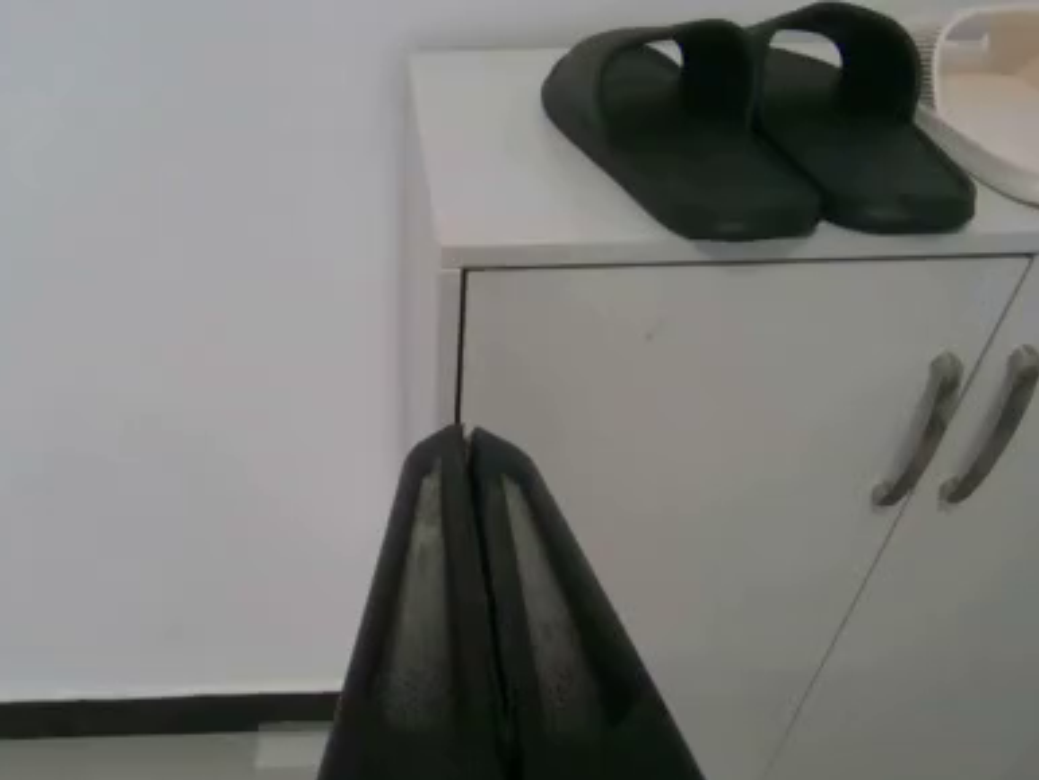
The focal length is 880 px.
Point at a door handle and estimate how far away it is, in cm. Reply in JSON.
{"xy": [1024, 361], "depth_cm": 36.0}
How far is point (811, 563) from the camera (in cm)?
44.2
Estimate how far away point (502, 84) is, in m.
0.456
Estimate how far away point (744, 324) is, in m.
0.347
